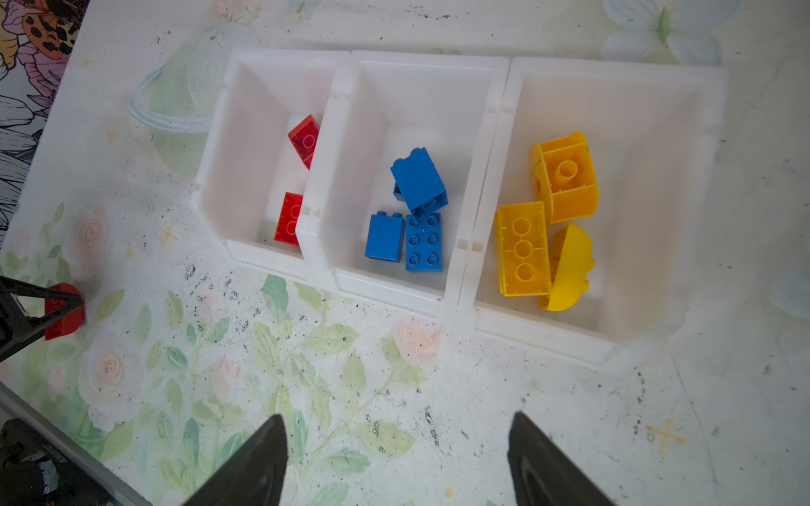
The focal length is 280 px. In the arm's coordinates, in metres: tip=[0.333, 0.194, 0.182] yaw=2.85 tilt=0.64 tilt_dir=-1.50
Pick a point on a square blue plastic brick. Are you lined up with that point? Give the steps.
Square blue plastic brick: pixel (414, 173)
Spot straight below the gripper: (447, 347)
Offset right in the picture ≈ -0.018 m
Offset up in the picture ≈ 0.132 m
Picture right, in the arm's axes = (cos(yaw), sin(yaw)) = (cos(2.85), sin(2.85)) = (-0.958, 0.287)
Picture up, in the arm's axes = (-sin(yaw), cos(yaw)) = (-0.287, -0.958)
Move = offset right × picture right + offset up × picture up = -0.018 × (-0.958, 0.287) + 0.132 × (-0.287, -0.958) = (-0.021, -0.132) m
Target = tip + move = (0.333, 0.194) + (-0.021, -0.132) = (0.312, 0.062) m
Distance to move = √((-0.021)² + (-0.132)²) = 0.134 m
Lined up (within 0.02 m)? 0.134 ≥ 0.02, so no
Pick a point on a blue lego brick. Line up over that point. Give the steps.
Blue lego brick: pixel (423, 232)
Spot straight below the gripper: (447, 347)
Offset right in the picture ≈ -0.017 m
Offset up in the picture ≈ 0.095 m
Picture right, in the arm's axes = (cos(yaw), sin(yaw)) = (cos(2.85), sin(2.85)) = (-0.958, 0.287)
Picture up, in the arm's axes = (-sin(yaw), cos(yaw)) = (-0.287, -0.958)
Move = offset right × picture right + offset up × picture up = -0.017 × (-0.958, 0.287) + 0.095 × (-0.287, -0.958) = (-0.011, -0.096) m
Target = tip + move = (0.333, 0.194) + (-0.011, -0.096) = (0.322, 0.098) m
Distance to move = √((-0.011)² + (-0.096)²) = 0.097 m
Lined up before moving (within 0.02 m)? 0.097 ≥ 0.02, so no
